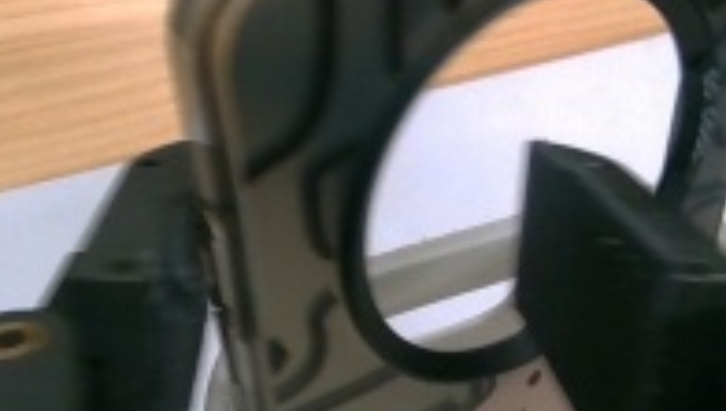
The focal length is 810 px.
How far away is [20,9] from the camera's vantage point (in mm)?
266

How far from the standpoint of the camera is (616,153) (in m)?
0.27

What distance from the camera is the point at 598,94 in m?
0.28

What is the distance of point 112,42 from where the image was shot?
0.27m

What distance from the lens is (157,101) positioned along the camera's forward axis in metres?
0.26

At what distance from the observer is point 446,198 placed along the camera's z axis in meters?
0.25

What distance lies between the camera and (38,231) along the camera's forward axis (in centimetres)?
20.9

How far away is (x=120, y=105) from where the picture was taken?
0.26m
